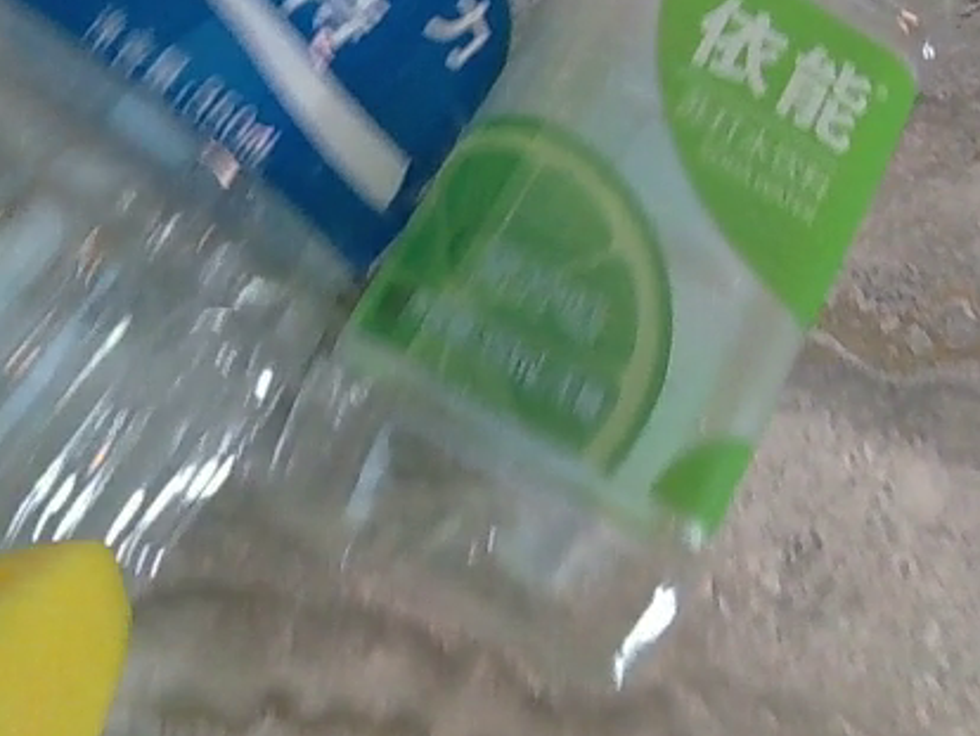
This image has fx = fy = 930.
Which side edge of the frame is the blue label at 233,81 closest to: left or right? Answer: left
If you scatter-plot the objects' pixel coordinates on matplotlib's default y-up axes without inverting them, which of the green label at 682,223 or the blue label at 233,81 is plotted higher? Answer: the green label
Interpolating halfway from the green label at 682,223 toward the blue label at 233,81, is the new point to the left or right of where you started? Answer: left
